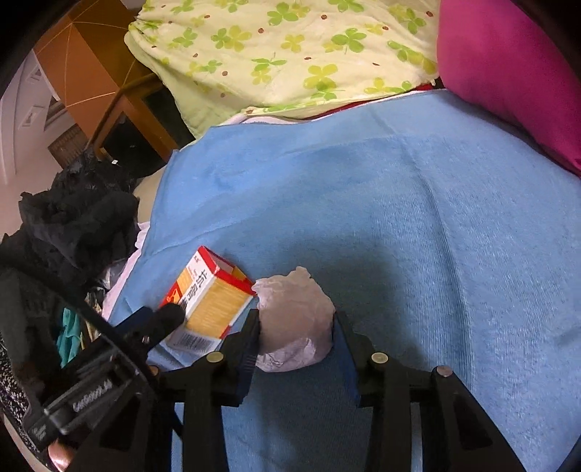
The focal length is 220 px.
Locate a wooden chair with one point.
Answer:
(120, 109)

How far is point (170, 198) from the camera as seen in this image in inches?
16.55

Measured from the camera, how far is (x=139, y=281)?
328 mm

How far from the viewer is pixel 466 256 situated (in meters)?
0.108

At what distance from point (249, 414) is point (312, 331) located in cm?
7.9

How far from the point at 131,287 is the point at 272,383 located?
0.358 m

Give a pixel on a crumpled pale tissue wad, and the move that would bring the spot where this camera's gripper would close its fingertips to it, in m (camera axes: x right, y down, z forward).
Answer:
(296, 323), offset (0.000, -0.003, -0.021)

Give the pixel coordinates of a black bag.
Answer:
(73, 225)

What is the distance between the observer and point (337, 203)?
0.198 m

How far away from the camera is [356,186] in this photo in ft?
0.654

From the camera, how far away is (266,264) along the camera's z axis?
0.198 metres

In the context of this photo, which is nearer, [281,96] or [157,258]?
[157,258]

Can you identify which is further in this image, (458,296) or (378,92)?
(378,92)

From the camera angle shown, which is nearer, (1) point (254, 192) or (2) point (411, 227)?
(2) point (411, 227)

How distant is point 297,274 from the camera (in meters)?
0.131

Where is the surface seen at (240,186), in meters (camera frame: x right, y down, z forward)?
(-0.086, -0.112, 0.339)

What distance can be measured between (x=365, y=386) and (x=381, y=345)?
51 millimetres

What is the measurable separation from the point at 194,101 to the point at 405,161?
32.89 inches

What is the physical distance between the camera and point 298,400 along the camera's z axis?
113mm

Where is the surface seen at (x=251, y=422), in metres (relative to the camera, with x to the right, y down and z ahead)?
(-0.028, 0.110, 0.116)
